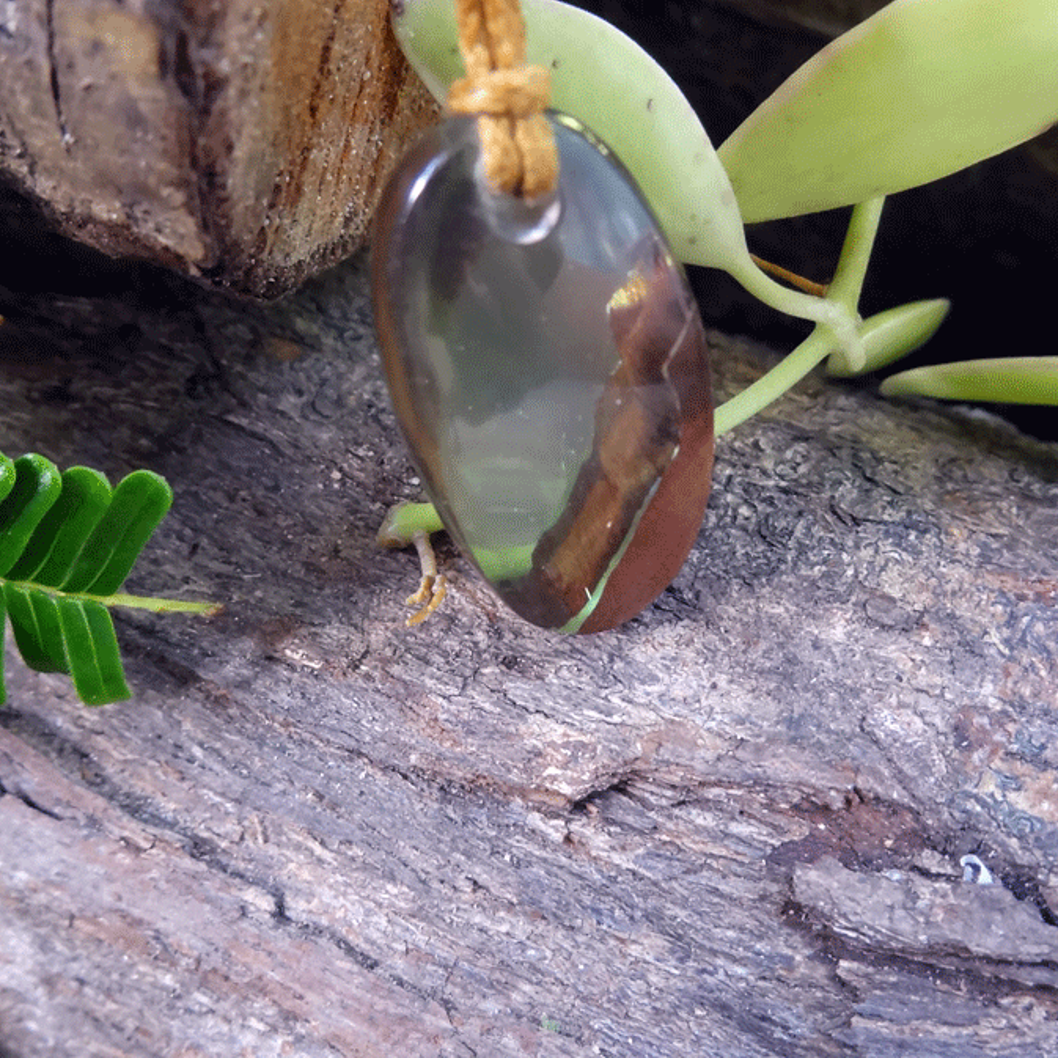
Which one's further back, the surface at (967, 593) or the oval pendant @ (547, 374)? The surface at (967, 593)
depth of the pale green leaf @ (621, 123) 118 mm
What's the depth to the surface at (543, 593)? 121 mm
what is distance of the surface at (826, 739) to the camera 125 mm
If I'm looking through this camera, how far away is the surface at (1032, 532)? 136 mm
Measure the pale green leaf @ (621, 123) to the oval pendant @ (547, 374), straight line. 19 mm
How far do you reckon the surface at (543, 593) is from the surface at (826, 739)? 23 mm
